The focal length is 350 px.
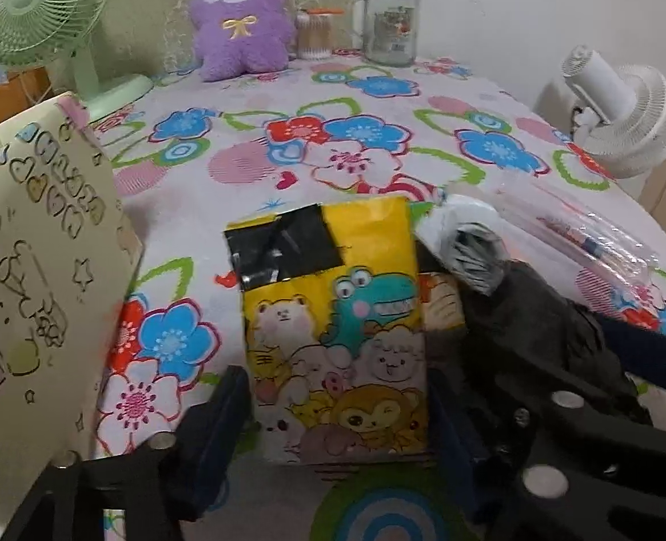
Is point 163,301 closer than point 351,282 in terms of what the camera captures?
No

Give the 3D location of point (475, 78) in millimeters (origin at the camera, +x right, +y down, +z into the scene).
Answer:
(204, -277, 420)

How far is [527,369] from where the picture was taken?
7.6cm

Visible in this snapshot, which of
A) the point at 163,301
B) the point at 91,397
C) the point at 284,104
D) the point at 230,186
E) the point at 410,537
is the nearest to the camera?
the point at 410,537

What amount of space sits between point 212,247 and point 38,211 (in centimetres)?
9.7

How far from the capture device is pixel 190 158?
24.7 cm

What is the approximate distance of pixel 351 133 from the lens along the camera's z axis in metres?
0.264

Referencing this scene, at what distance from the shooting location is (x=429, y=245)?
0.122 metres

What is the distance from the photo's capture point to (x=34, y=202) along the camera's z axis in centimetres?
8.2

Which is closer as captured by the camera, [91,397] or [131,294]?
[91,397]

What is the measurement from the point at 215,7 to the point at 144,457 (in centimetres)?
50.4

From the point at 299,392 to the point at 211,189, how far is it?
16.4 cm

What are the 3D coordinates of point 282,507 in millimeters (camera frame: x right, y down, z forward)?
(-16, 76, 93)

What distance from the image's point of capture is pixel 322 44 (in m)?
0.446

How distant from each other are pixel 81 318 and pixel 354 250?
0.105m

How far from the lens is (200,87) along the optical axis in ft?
1.267

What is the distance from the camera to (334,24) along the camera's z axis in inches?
16.40
